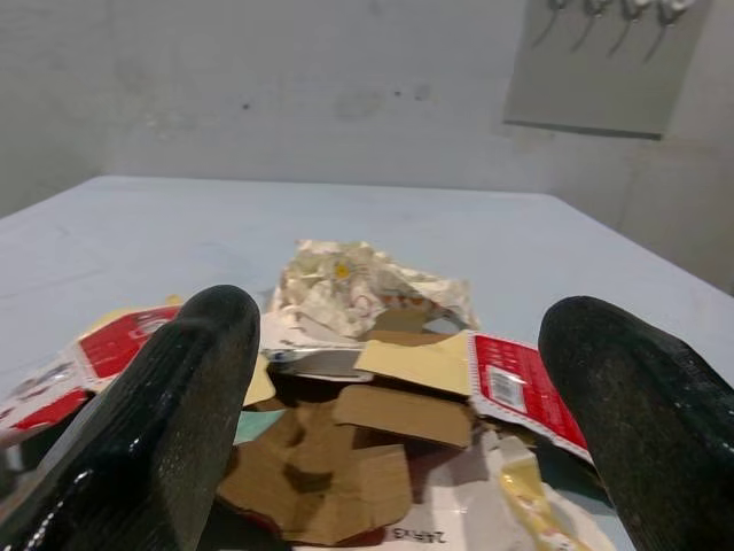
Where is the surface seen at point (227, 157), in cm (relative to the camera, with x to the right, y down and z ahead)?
(-27.0, -20.7, 85.6)

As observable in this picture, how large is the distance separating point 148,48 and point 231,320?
0.926m

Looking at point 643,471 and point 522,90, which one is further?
point 522,90

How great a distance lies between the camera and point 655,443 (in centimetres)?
6.7

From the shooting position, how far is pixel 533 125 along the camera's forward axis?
847 millimetres

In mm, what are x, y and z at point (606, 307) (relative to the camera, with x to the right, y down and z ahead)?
(46, 8, 92)

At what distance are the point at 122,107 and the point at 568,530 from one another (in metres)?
0.940

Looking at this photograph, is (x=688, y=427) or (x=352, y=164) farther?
(x=352, y=164)

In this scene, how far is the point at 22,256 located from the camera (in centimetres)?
44.4

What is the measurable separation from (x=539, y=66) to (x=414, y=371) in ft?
2.519

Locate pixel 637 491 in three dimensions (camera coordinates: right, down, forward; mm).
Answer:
(42, 35, 72)

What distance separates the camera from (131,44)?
826mm

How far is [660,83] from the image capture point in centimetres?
83.1

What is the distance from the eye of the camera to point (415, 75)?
826 millimetres

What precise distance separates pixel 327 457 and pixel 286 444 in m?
0.026

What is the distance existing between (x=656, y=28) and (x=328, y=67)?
573 mm

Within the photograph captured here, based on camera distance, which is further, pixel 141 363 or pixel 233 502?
pixel 233 502

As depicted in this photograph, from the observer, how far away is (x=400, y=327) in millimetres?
322

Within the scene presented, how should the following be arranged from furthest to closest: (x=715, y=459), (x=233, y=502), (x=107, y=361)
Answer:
(x=107, y=361), (x=233, y=502), (x=715, y=459)

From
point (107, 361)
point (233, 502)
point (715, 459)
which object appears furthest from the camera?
point (107, 361)

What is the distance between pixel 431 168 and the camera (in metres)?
0.867

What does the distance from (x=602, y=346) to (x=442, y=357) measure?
171mm

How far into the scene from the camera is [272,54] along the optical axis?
0.820m
